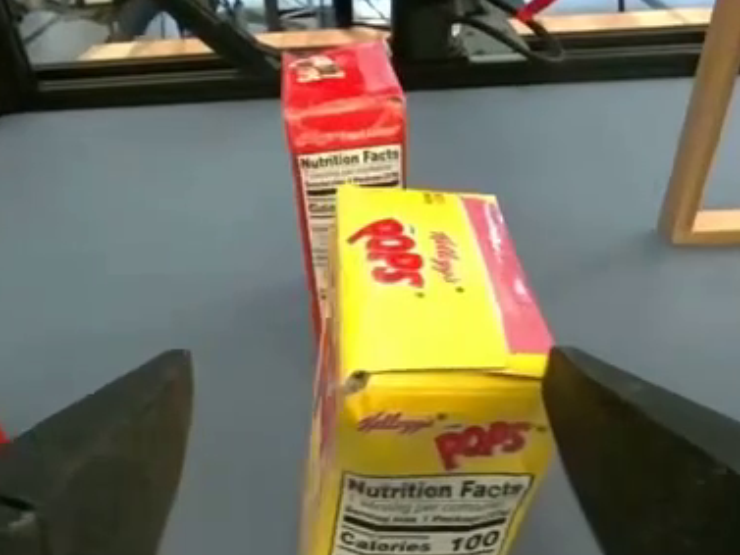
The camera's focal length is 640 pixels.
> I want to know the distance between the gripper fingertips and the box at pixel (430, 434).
~1.2 centimeters
